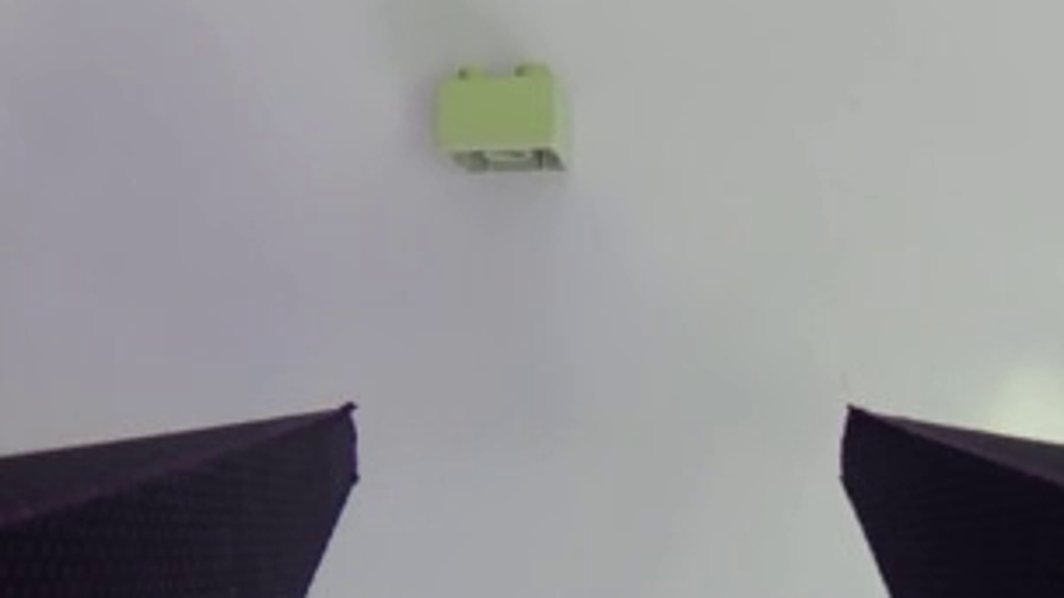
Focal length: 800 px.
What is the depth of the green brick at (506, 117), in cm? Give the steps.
Actual size ≈ 3.3 cm
Endpoints: (432, 117), (561, 117)
Apparent size = 561 - 432 = 129 px
Depth = focal length * actual size / apparent size = 800 * 3.3 / 129 = 20.5 cm
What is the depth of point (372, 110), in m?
0.24
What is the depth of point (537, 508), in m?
0.22
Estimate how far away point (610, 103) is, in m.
0.23
